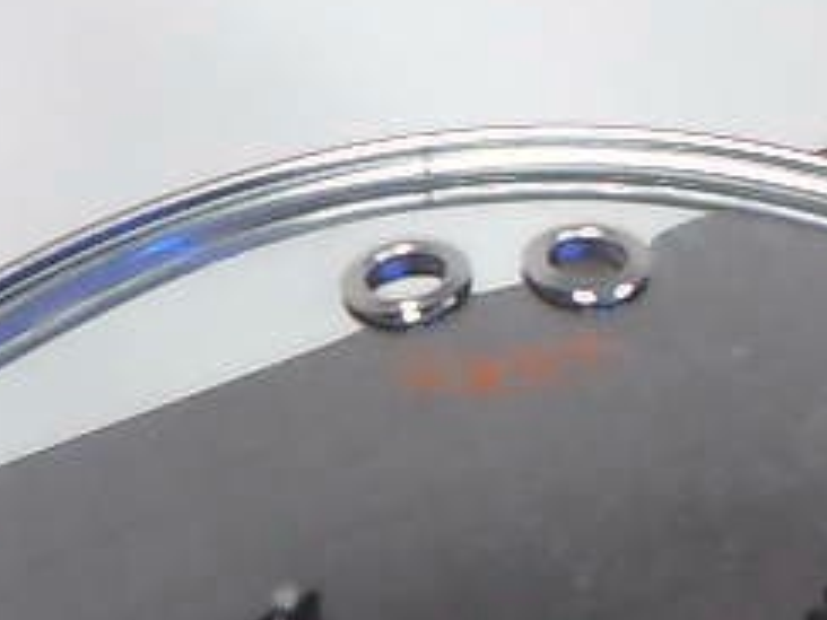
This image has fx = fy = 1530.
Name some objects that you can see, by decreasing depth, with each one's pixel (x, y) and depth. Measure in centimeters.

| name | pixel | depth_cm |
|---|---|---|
| metal ring | [588, 265] | 20.9 |
| metal ring | [394, 286] | 20.6 |

